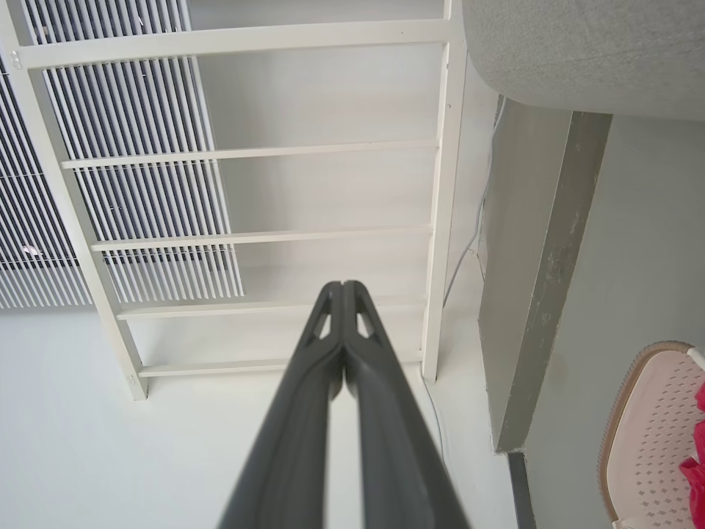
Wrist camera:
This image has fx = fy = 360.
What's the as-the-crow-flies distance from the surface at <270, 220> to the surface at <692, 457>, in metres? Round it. About 0.98 metres
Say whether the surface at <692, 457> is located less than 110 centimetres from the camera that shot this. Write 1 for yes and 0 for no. 1
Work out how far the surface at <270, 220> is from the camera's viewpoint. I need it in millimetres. About 1064 millimetres
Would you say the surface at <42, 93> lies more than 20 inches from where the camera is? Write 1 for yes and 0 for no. 1
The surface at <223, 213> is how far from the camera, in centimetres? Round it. About 85 centimetres
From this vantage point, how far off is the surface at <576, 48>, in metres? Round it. About 0.24 metres
